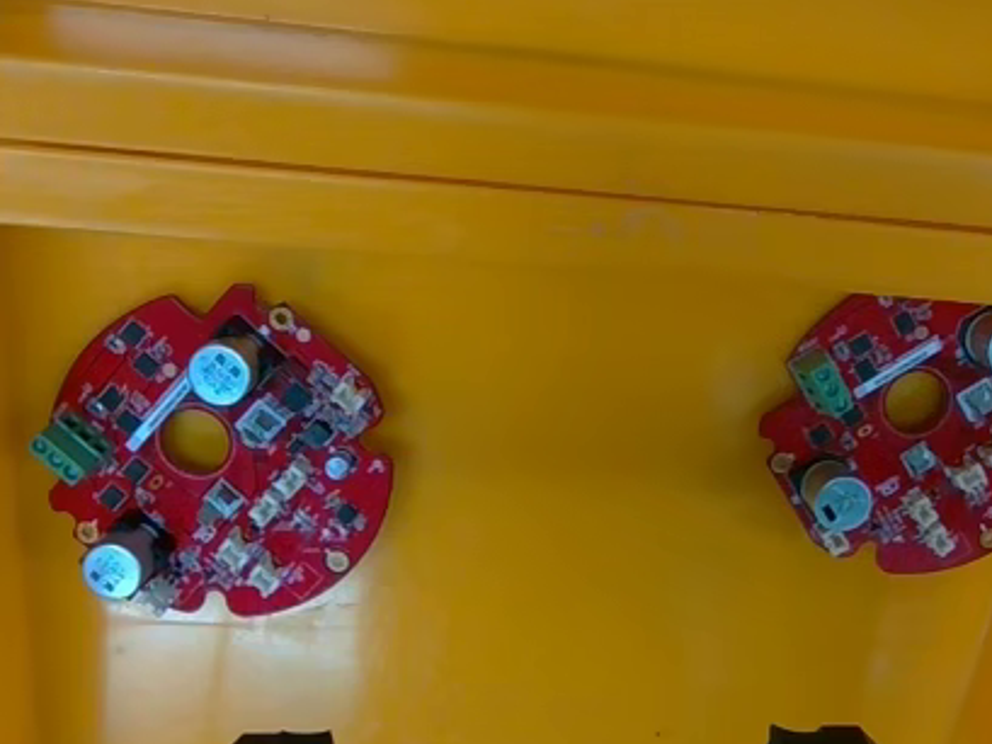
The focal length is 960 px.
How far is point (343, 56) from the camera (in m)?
0.222
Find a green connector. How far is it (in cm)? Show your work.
Location: (71, 449)
Edge pixels: (46, 427), (96, 470)
Span in pixels = sqrt((96 - 46)**2 + (470 - 427)**2) = 66 px
Real span ~ 1.6 cm
Depth = focal length * real span / span in pixels = 960 * 1.6 / 66 = 23.3 cm
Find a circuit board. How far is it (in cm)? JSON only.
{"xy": [988, 449], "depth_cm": 27.5}
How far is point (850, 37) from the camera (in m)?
0.243
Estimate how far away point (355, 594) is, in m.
0.284
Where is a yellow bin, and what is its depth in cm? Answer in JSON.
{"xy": [563, 13], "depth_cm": 23.4}
